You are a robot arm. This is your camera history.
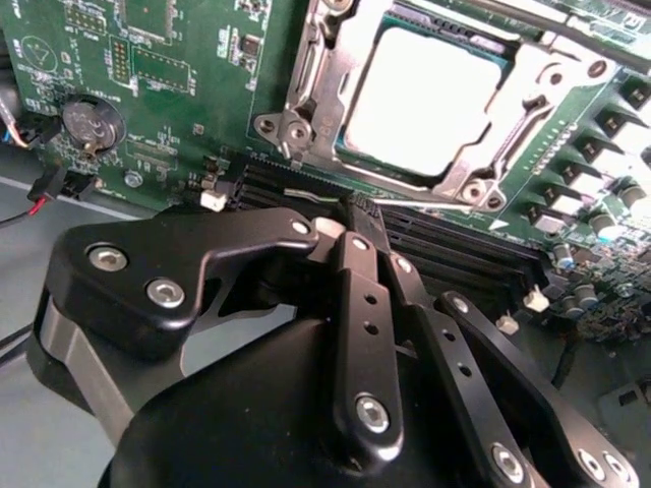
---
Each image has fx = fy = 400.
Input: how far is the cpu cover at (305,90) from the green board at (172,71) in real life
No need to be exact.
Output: 49 millimeters
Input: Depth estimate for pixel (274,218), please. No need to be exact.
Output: 110 millimeters
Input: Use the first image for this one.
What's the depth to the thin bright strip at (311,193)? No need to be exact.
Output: 165 millimeters
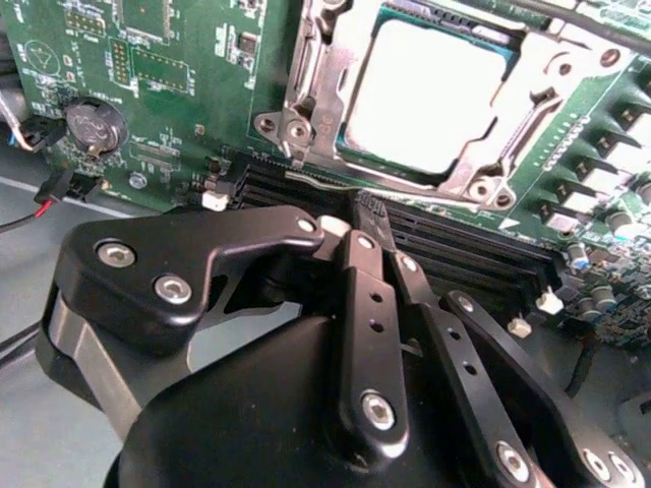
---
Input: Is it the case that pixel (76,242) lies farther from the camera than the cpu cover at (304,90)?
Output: No
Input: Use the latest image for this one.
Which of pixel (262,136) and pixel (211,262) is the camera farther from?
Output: Pixel (262,136)
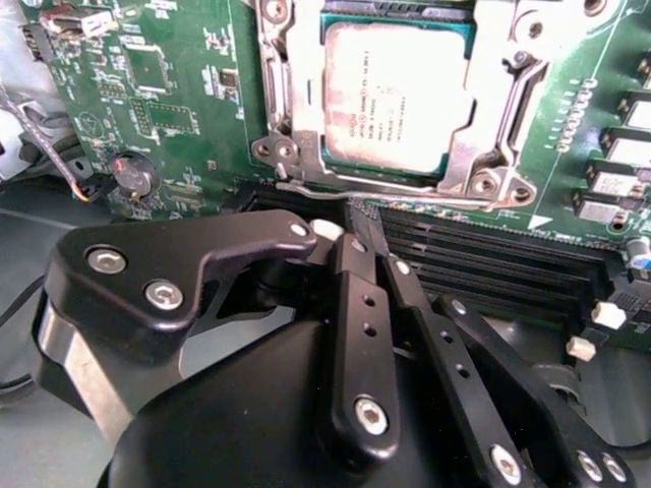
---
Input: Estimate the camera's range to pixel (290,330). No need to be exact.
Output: 84 millimeters
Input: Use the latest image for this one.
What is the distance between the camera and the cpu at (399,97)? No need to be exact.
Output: 119 millimeters
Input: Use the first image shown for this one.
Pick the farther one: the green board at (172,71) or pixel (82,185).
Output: Pixel (82,185)
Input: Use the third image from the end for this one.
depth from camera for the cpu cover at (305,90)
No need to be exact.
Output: 132 millimeters
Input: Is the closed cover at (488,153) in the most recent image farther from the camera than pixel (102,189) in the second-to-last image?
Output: No
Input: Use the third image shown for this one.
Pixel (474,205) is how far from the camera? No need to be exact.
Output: 140 millimeters
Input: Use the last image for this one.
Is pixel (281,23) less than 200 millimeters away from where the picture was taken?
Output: Yes
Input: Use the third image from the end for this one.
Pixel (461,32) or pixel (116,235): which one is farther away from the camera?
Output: Pixel (461,32)
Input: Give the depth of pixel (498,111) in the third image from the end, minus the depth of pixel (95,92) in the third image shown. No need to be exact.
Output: -36 millimeters
